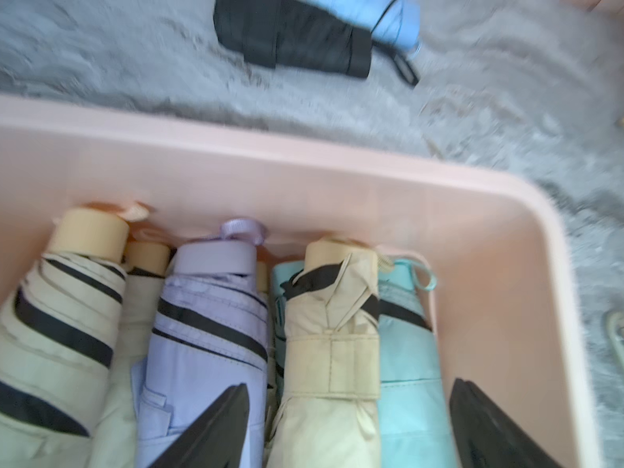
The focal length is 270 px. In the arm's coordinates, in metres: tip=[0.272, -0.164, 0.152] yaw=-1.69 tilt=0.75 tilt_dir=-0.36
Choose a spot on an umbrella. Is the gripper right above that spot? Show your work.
Umbrella: pixel (326, 420)
Going straight down, the gripper lands at: (331, 368)
Gap right in the image ≈ -0.001 m
Gap up in the image ≈ -0.022 m
Image right, in the arm's axes = (cos(yaw), sin(yaw)) = (cos(-1.69), sin(-1.69)) = (-0.119, -0.993)
Image up, in the arm's axes = (-sin(yaw), cos(yaw)) = (0.993, -0.119)
Move = gap right × image right + gap up × image up = -0.001 × (-0.119, -0.993) + (-0.022) × (0.993, -0.119) = (-0.022, 0.004) m
Target = tip + move = (0.272, -0.164) + (-0.022, 0.004) = (0.250, -0.160) m
Length of the move = √((-0.022)² + 0.004²) = 0.022 m
Lined up (within 0.02 m)? 0.022 ≥ 0.02, so no
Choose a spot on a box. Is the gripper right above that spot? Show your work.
Box: pixel (61, 155)
Going straight down, the gripper lands at: (331, 368)
Gap right in the image ≈ -0.115 m
Gap up in the image ≈ 0.085 m
Image right, in the arm's axes = (cos(yaw), sin(yaw)) = (cos(-1.69), sin(-1.69)) = (-0.119, -0.993)
Image up, in the arm's axes = (-sin(yaw), cos(yaw)) = (0.993, -0.119)
Move = gap right × image right + gap up × image up = -0.115 × (-0.119, -0.993) + 0.085 × (0.993, -0.119) = (0.098, 0.104) m
Target = tip + move = (0.272, -0.164) + (0.098, 0.104) = (0.370, -0.060) m
Length of the move = √(0.098² + 0.104²) = 0.143 m
Lined up (within 0.02 m)? 0.143 ≥ 0.02, so no
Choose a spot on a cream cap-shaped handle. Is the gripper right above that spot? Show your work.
Cream cap-shaped handle: pixel (89, 232)
Going straight down, the gripper lands at: (331, 368)
Gap right in the image ≈ -0.124 m
Gap up in the image ≈ 0.065 m
Image right, in the arm's axes = (cos(yaw), sin(yaw)) = (cos(-1.69), sin(-1.69)) = (-0.119, -0.993)
Image up, in the arm's axes = (-sin(yaw), cos(yaw)) = (0.993, -0.119)
Move = gap right × image right + gap up × image up = -0.124 × (-0.119, -0.993) + 0.065 × (0.993, -0.119) = (0.079, 0.115) m
Target = tip + move = (0.272, -0.164) + (0.079, 0.115) = (0.351, -0.049) m
Length of the move = √(0.079² + 0.115²) = 0.140 m
Lined up (within 0.02 m)? 0.140 ≥ 0.02, so no
